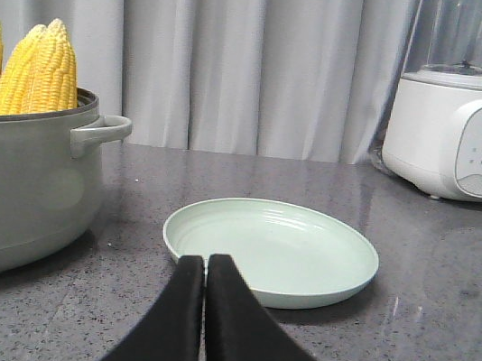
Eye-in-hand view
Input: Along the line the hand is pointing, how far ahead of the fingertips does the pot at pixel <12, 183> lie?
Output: 0.205m along the approach axis.
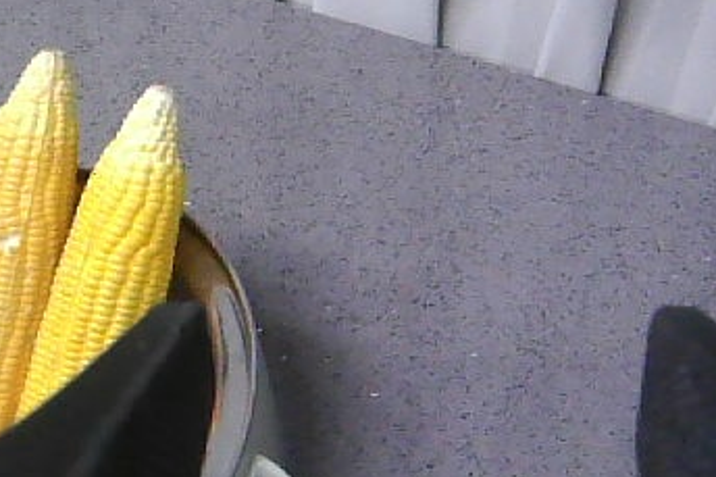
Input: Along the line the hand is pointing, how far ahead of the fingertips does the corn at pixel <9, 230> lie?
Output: 0.297m along the approach axis.
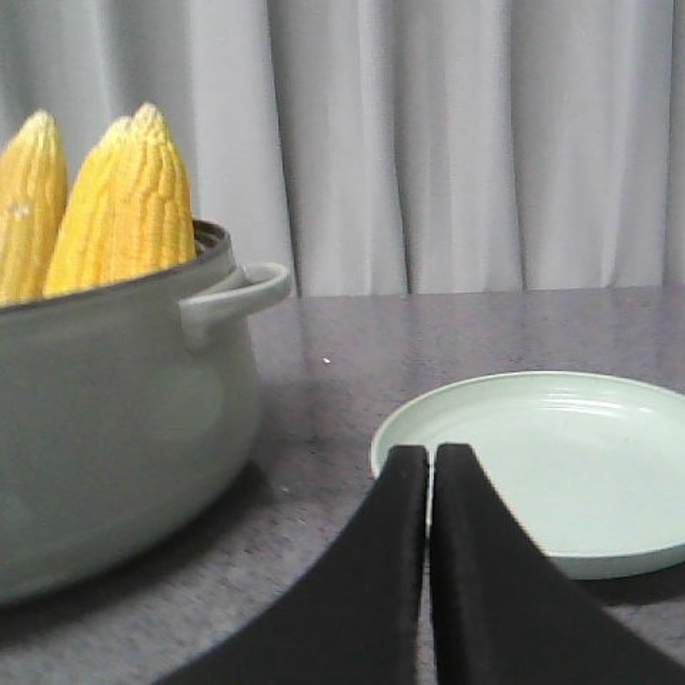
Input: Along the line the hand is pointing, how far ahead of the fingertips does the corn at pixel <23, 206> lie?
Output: 0.320m along the approach axis.
